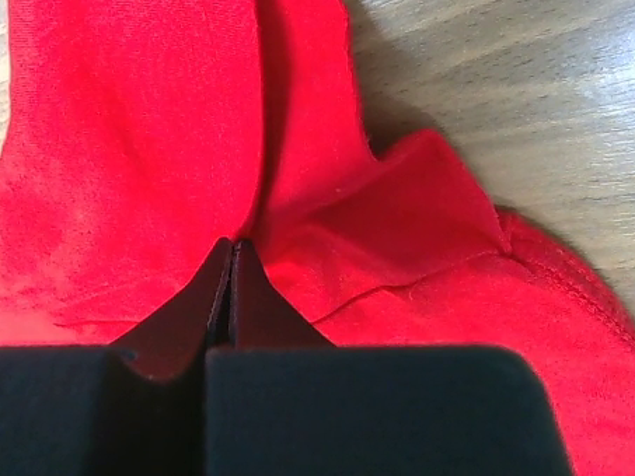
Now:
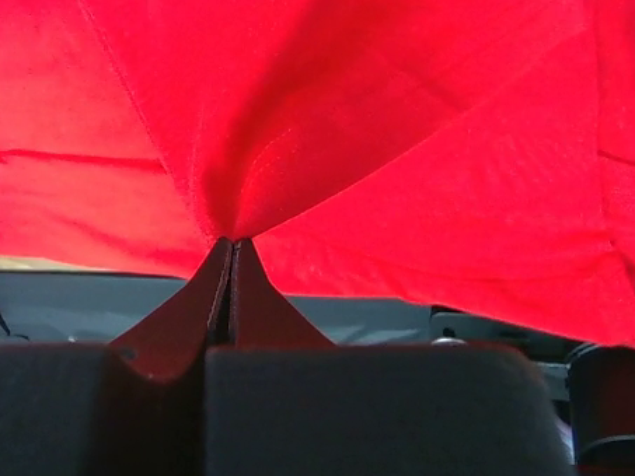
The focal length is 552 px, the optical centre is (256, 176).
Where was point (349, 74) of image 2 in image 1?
out of view
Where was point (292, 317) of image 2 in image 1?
on the gripper
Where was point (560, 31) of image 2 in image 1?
out of view
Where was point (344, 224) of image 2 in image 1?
out of view
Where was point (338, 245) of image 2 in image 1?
out of view
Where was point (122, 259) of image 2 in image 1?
out of view
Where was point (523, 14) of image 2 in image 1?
out of view
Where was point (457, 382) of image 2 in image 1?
on the gripper
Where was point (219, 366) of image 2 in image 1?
on the gripper
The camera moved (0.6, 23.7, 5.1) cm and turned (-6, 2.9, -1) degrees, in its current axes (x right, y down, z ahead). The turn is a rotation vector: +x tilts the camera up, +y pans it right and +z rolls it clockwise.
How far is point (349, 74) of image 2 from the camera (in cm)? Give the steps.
In image 1: out of view, so can't triangulate
Depth by eye ≈ 21.8 cm
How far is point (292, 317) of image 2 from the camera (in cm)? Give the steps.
In image 1: it moves with the camera, so can't triangulate
Depth by eye ≈ 9.0 cm
